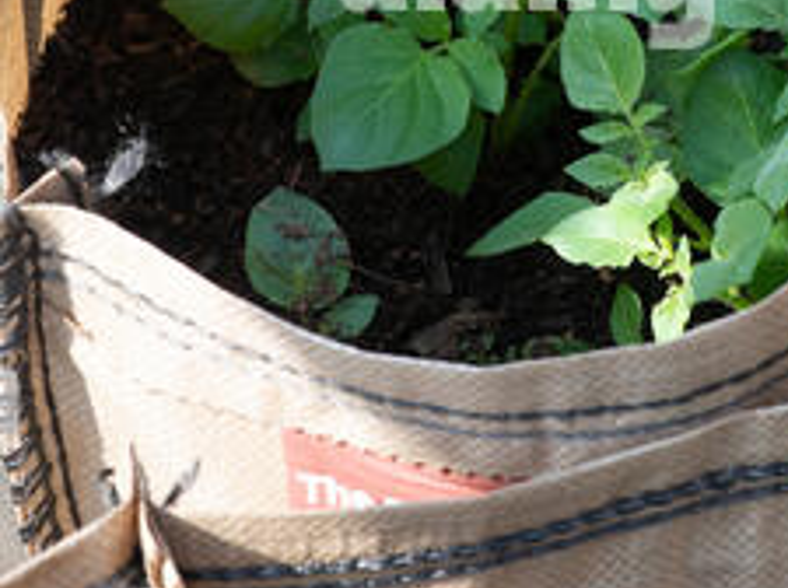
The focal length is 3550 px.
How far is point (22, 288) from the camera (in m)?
1.219
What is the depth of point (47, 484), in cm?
126.1
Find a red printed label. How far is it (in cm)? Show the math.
Location: (365, 477)
Opposite edges: (285, 470), (502, 484)
Size in the image = √((502 - 285)² + (484 - 470)²) = 217 px
Real size ≈ 7.4 cm
Depth = focal length · real size / size in the image = 3550 · 7.4 / 217 = 121.1 cm
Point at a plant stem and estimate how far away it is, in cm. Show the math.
Location: (523, 99)
Opposite edges: (495, 148), (558, 33)
Size in the image = √((558 - 495)² + (148 - 33)²) = 131 px
Real size ≈ 5.3 cm
Depth = focal length · real size / size in the image = 3550 · 5.3 / 131 = 143.6 cm
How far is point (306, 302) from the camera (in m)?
1.344
